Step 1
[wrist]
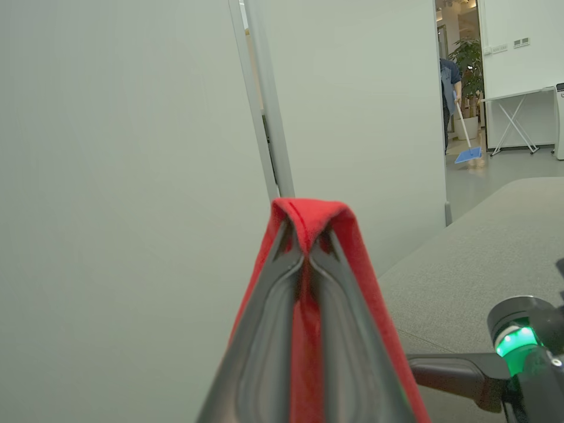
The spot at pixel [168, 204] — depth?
569 mm
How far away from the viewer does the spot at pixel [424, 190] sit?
1193 mm
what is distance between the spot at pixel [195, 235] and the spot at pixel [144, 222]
104 mm
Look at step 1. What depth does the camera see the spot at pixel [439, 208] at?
1295 mm
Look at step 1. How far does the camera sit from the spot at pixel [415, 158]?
1121 mm
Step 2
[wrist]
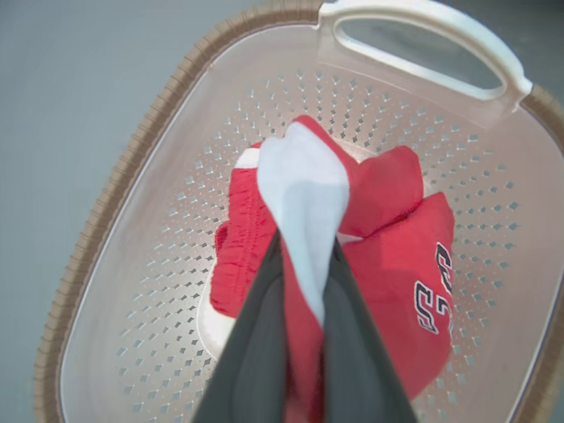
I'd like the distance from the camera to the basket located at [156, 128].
155 mm
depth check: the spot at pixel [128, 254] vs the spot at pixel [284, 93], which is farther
the spot at pixel [284, 93]
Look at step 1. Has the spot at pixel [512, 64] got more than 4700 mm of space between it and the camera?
no
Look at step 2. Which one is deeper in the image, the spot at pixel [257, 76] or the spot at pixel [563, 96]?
the spot at pixel [563, 96]
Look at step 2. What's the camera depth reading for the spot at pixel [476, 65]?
144 mm
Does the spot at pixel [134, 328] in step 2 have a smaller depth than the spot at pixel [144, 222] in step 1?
yes
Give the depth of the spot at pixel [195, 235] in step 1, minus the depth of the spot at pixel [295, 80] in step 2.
406 mm
